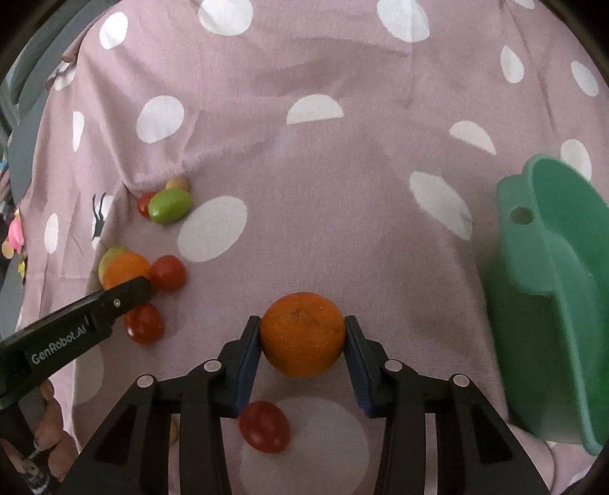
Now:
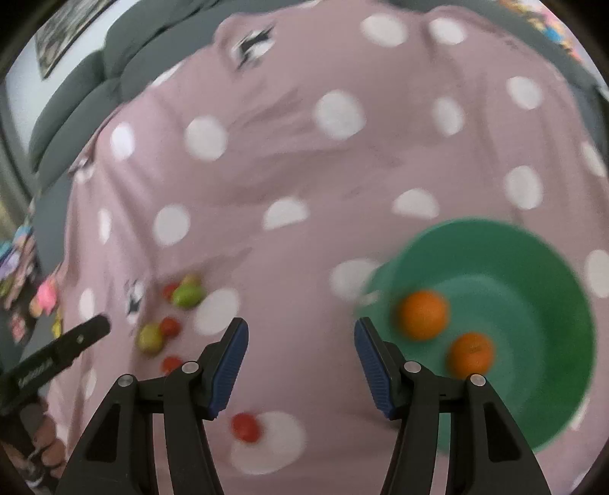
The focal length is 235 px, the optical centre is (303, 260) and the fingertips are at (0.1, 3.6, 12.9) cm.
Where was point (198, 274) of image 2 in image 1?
[188, 176]
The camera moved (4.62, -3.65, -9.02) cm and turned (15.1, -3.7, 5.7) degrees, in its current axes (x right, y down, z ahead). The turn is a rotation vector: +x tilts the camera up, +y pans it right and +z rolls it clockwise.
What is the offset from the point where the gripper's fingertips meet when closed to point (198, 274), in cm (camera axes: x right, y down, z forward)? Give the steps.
In image 1: (188, 176)
Lens distortion: too large to triangulate
Depth by eye ≈ 32.4 cm
Right of the camera ≈ -15.5 cm
Down from the camera ≈ 2.0 cm
Offset = (right, down, depth) - fingertips = (-15.5, 2.0, 32.4) - (0.1, 3.6, 12.9) = (-15.6, -1.6, 19.5) cm
Between the fingers? no
